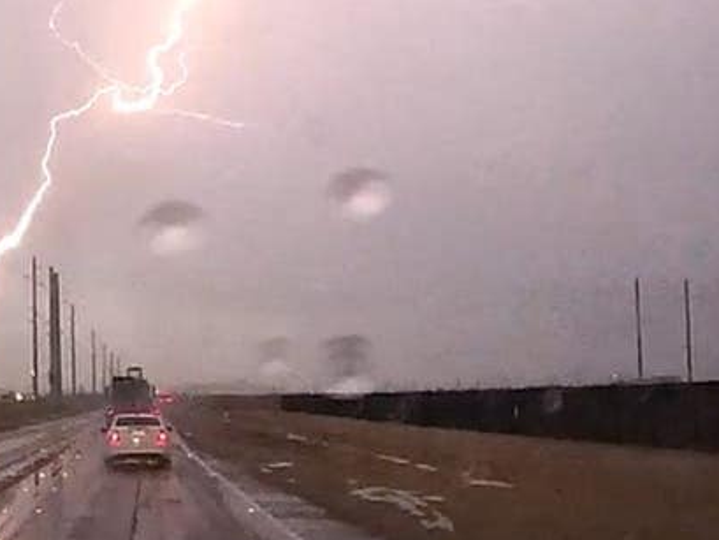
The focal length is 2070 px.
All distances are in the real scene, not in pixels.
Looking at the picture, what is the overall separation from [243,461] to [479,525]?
32669mm

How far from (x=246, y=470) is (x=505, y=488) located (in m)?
16.3

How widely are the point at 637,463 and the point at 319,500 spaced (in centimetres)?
1465

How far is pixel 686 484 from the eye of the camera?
41966 mm

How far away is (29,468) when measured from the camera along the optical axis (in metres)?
59.0

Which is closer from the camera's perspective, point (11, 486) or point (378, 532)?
point (378, 532)

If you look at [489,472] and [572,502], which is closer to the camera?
[572,502]

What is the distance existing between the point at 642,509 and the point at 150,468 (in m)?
26.4

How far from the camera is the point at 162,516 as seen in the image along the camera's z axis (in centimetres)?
3642

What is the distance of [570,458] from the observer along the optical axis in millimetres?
58740

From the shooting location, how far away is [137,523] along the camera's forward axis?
34317 millimetres

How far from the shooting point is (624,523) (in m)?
30.7

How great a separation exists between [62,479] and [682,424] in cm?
2299

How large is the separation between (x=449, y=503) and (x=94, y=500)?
825 centimetres

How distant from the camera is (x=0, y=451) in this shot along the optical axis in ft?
256

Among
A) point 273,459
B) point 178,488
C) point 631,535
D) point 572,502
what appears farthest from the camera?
point 273,459

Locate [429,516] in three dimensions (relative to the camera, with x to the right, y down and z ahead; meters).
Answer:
(1.15, 4.07, 34.56)

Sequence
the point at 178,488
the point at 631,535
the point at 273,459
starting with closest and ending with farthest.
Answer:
1. the point at 631,535
2. the point at 178,488
3. the point at 273,459

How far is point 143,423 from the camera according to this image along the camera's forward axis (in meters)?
60.0

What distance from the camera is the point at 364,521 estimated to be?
34548 millimetres

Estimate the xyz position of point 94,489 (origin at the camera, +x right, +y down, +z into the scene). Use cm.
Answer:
(-596, 496, 4629)

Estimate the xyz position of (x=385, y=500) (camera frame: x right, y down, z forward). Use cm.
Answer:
(49, 441, 3997)

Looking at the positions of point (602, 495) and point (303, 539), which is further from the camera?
point (602, 495)
